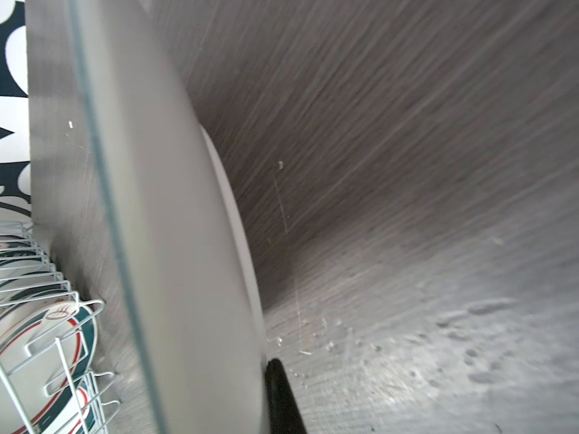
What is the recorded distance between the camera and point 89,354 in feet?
1.227

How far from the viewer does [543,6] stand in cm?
7.7

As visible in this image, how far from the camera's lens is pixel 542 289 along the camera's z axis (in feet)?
0.304

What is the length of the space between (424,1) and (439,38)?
1.1 cm

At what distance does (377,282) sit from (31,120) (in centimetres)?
45.5

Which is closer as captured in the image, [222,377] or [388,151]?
[222,377]

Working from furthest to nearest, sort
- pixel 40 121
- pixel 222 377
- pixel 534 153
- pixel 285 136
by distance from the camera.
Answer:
pixel 40 121 → pixel 285 136 → pixel 534 153 → pixel 222 377

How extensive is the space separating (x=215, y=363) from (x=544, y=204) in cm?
10.1

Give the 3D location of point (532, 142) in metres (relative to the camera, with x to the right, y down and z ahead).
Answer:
(0.068, -0.020, 0.085)

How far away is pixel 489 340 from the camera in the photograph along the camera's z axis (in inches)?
4.12

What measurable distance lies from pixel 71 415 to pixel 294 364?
0.407m

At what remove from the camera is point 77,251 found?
353mm

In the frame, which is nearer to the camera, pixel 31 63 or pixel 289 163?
pixel 289 163

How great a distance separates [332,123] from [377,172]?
0.085 feet

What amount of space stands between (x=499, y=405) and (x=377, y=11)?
140 millimetres

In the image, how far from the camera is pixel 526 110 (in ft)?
0.274

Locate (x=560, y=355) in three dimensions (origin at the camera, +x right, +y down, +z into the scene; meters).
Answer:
(0.085, 0.041, 0.095)

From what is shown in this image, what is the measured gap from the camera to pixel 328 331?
14.4cm

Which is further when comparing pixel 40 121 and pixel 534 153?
pixel 40 121

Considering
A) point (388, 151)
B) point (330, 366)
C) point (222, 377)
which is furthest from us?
point (330, 366)

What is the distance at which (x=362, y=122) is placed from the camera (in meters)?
0.107

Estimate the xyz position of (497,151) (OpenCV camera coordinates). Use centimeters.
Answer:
(6.2, -1.9, 8.9)

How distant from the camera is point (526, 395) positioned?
0.103m
